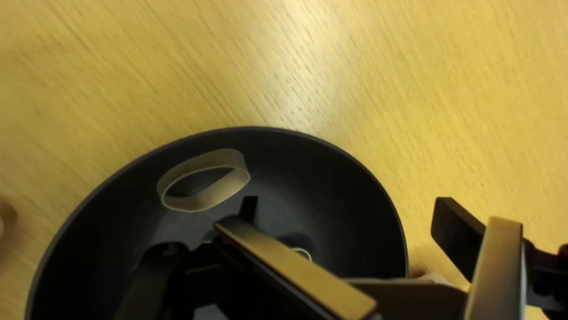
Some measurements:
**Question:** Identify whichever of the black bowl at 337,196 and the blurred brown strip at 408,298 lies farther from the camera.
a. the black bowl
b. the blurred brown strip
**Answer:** a

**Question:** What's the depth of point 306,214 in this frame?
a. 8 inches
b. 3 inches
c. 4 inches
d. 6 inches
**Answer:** a

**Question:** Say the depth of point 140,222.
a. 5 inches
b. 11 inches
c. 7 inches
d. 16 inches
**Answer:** c

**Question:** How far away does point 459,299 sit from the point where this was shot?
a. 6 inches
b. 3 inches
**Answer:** b

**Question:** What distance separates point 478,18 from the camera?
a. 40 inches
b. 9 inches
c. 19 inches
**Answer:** b

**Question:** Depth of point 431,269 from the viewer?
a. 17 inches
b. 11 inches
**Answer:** b

